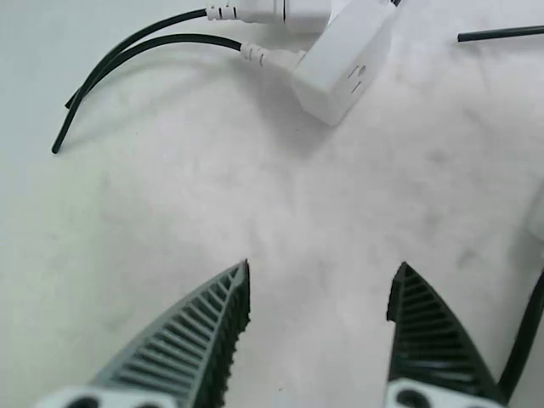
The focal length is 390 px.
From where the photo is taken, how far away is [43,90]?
21.3 centimetres

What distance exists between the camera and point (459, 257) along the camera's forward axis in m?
0.14

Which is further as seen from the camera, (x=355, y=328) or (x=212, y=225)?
(x=212, y=225)

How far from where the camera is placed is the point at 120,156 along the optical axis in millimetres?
191

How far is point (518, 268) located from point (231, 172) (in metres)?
0.12

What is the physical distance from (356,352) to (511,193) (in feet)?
0.27

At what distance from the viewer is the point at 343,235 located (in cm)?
15.5

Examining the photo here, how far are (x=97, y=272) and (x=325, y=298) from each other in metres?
0.11

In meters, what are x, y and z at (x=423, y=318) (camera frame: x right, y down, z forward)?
(0.042, 0.031, 0.102)

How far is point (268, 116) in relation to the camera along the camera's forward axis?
0.569ft

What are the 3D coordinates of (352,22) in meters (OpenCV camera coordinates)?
(0.034, -0.067, 0.146)

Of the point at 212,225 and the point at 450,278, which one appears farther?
the point at 212,225

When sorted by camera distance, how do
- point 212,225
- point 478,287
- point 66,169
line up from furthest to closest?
point 66,169 > point 212,225 > point 478,287

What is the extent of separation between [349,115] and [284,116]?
0.093ft

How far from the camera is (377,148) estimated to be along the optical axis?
6.18 inches

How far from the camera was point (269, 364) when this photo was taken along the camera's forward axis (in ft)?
0.50

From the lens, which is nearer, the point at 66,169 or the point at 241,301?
the point at 241,301

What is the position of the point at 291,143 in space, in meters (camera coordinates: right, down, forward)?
(0.012, -0.025, 0.168)

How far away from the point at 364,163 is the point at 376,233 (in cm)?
2.9

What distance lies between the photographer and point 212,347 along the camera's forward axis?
0.09 meters

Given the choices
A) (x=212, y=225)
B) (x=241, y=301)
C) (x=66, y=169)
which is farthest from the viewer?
(x=66, y=169)

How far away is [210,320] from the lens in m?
0.10
